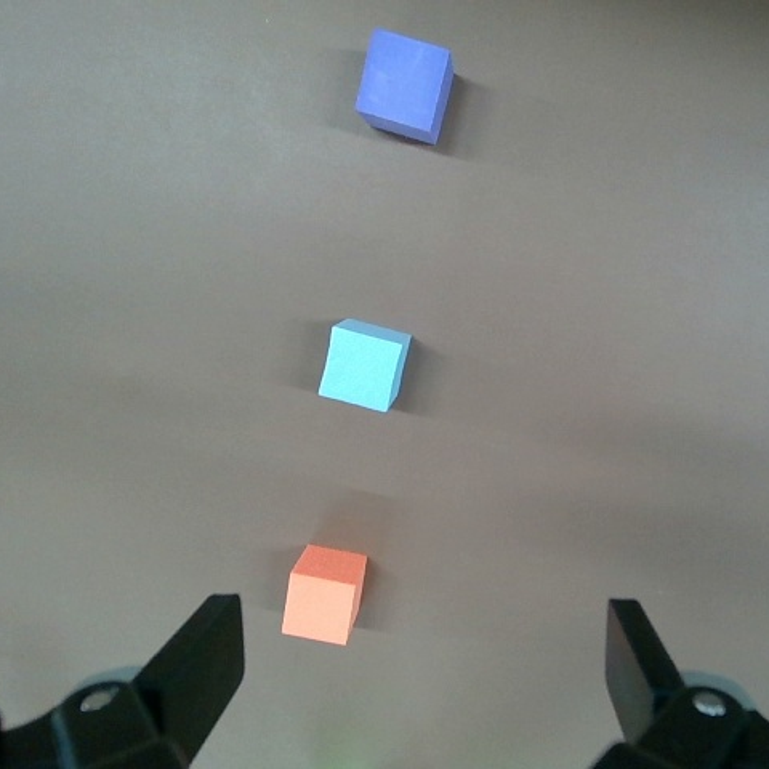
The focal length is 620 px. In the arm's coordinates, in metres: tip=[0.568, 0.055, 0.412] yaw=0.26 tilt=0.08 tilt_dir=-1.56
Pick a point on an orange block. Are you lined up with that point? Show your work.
Orange block: pixel (327, 577)
Spot straight below the gripper: (464, 366)
Offset right in the picture ≈ -0.125 m
Offset up in the picture ≈ -0.187 m
Picture right, in the arm's axes = (cos(yaw), sin(yaw)) = (cos(0.26), sin(0.26)) = (0.966, 0.257)
Picture up, in the arm's axes = (-sin(yaw), cos(yaw)) = (-0.257, 0.966)
Move = offset right · picture right + offset up · picture up = -0.125 · (0.966, 0.257) + (-0.187) · (-0.257, 0.966) = (-0.073, -0.213) m
Target = tip + move = (0.568, 0.055) + (-0.073, -0.213) = (0.495, -0.158) m
Distance to move = √((-0.073)² + (-0.213)²) = 0.225 m
Lined up (within 0.02 m)? 0.225 ≥ 0.02, so no
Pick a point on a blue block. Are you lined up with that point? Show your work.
Blue block: pixel (409, 72)
Spot straight below the gripper: (464, 366)
Offset right in the picture ≈ -0.037 m
Offset up in the picture ≈ 0.234 m
Picture right, in the arm's axes = (cos(yaw), sin(yaw)) = (cos(0.26), sin(0.26)) = (0.966, 0.257)
Picture up, in the arm's axes = (-sin(yaw), cos(yaw)) = (-0.257, 0.966)
Move = offset right · picture right + offset up · picture up = -0.037 · (0.966, 0.257) + 0.234 · (-0.257, 0.966) = (-0.096, 0.217) m
Target = tip + move = (0.568, 0.055) + (-0.096, 0.217) = (0.472, 0.272) m
Distance to move = √((-0.096)² + 0.217²) = 0.237 m
Lined up (within 0.02 m)? 0.237 ≥ 0.02, so no
